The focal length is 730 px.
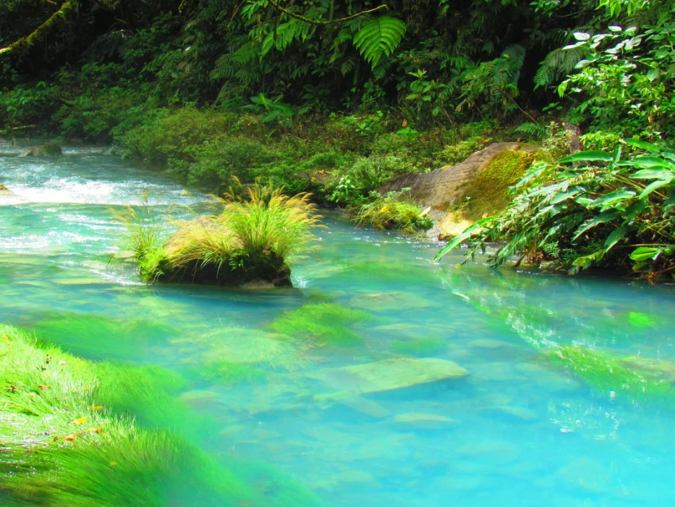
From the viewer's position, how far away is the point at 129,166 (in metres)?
14.2

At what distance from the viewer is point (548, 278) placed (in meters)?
7.02

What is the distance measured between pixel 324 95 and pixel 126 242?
25.7ft

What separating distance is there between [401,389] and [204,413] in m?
1.08

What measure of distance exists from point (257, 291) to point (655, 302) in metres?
3.28

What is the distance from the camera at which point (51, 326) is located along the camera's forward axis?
4903mm

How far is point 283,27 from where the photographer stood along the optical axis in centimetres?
1224

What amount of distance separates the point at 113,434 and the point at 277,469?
749mm

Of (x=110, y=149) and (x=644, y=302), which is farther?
(x=110, y=149)

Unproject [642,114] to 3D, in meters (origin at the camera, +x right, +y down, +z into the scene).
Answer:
(3.08, -1.41, 7.51)

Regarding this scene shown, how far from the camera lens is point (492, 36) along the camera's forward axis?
1213cm

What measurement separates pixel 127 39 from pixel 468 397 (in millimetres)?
18411

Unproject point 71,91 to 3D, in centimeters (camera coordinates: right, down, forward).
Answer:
(-713, -433, 1943)

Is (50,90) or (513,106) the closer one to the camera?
(513,106)

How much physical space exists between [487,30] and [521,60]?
3.92ft

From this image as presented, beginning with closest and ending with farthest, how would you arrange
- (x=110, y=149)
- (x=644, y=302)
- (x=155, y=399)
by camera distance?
(x=155, y=399) → (x=644, y=302) → (x=110, y=149)

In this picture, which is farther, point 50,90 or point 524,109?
point 50,90

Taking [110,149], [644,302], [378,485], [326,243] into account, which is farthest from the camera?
[110,149]

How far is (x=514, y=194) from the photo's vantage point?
300 inches

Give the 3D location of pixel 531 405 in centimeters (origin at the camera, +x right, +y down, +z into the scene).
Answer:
(103, 81, 393)

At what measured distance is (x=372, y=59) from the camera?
482 inches

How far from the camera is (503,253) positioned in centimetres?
699

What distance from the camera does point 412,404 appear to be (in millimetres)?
3880
